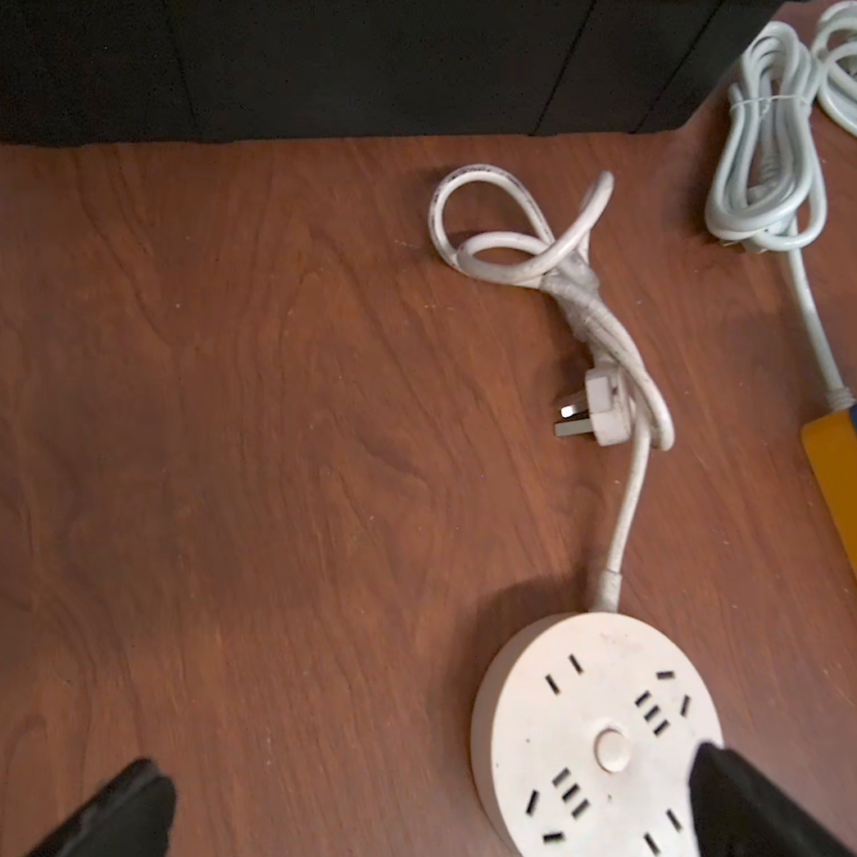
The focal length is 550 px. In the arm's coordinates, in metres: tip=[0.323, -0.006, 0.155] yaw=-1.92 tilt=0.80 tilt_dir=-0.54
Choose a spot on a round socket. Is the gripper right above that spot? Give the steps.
Round socket: at (596, 762)
Where the gripper would land: (375, 693)
Offset right in the picture ≈ 0.085 m
Offset up in the picture ≈ -0.022 m
Picture right, in the arm's axes = (cos(yaw), sin(yaw)) = (cos(-1.92), sin(-1.92)) = (-0.342, -0.940)
Picture up, in the arm's axes = (-sin(yaw), cos(yaw)) = (0.940, -0.342)
Move = offset right * picture right + offset up * picture up = 0.085 * (-0.342, -0.940) + (-0.022) * (0.940, -0.342) = (-0.050, -0.072) m
New position = tip + move = (0.323, -0.006) + (-0.050, -0.072) = (0.273, -0.078) m
Distance to move = sqrt((-0.050)^2 + (-0.072)^2) = 0.088 m
Lined up (within 0.02 m)? 0.088 >= 0.02, so no
